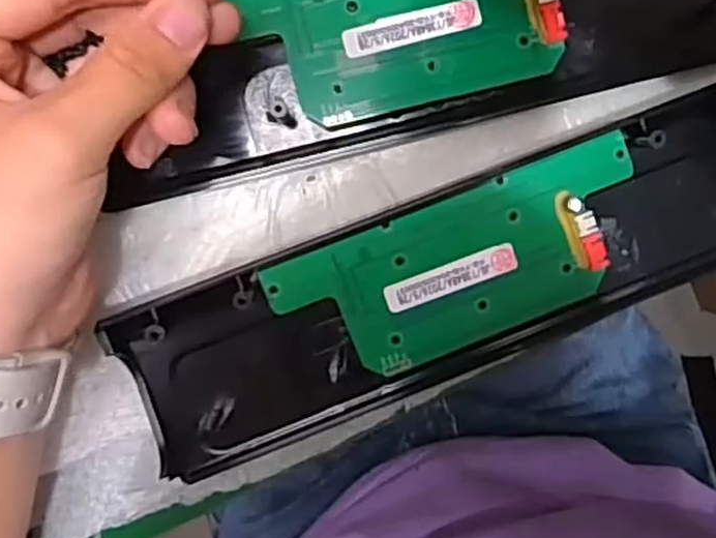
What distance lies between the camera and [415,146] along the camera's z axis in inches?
10.62

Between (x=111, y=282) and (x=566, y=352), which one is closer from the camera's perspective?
(x=111, y=282)

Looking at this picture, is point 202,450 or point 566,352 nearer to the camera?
point 202,450

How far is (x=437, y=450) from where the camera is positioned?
1.415 feet

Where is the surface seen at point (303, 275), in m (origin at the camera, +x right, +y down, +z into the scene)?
(-0.018, 0.002, 0.265)

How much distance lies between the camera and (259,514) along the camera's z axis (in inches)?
17.79

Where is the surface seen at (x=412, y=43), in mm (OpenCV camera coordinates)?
(20, -79, 260)

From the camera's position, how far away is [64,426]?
0.915ft

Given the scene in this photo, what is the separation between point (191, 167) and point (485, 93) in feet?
0.361

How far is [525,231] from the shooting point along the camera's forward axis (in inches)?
10.35

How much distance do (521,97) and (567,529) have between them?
0.196 m

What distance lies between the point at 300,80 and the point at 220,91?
3.4 centimetres

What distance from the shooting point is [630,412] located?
0.436 meters

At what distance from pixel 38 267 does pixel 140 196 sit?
0.078 m

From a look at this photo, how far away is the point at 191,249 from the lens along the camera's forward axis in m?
0.273

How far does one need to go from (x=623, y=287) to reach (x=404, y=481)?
19.3cm

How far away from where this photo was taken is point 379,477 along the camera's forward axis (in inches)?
17.33

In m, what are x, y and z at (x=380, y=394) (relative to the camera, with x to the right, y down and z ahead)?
(0.010, 0.047, 0.280)

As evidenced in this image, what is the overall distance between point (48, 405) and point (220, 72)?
0.127m

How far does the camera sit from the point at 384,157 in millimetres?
269
